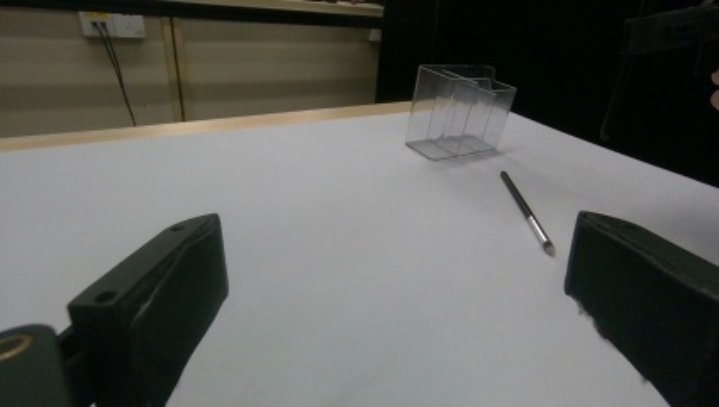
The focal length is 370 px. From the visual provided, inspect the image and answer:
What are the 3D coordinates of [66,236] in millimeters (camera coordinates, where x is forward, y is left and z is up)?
(257, 207, -23)

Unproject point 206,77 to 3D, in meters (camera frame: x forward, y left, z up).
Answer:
(1.436, 0.604, 0.498)

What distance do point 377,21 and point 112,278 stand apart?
4.677 ft

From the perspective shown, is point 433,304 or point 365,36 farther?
point 365,36

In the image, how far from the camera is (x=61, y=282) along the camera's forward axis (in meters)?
0.22

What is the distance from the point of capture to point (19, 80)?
1104 mm

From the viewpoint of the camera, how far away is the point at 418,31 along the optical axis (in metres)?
1.32

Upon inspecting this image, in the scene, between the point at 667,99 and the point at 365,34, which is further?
the point at 365,34

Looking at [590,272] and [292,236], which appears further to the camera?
[292,236]

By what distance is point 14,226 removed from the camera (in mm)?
259

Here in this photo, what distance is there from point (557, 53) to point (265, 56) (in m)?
1.10

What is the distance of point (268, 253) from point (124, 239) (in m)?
0.10

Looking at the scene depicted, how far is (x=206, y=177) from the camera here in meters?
0.35

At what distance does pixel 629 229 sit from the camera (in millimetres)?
78

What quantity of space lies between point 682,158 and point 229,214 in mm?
930

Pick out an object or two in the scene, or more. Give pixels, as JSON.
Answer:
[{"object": "clear box", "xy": [458, 111]}]

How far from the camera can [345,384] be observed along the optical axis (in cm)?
19.2

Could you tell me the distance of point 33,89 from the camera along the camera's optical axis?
1.13 metres
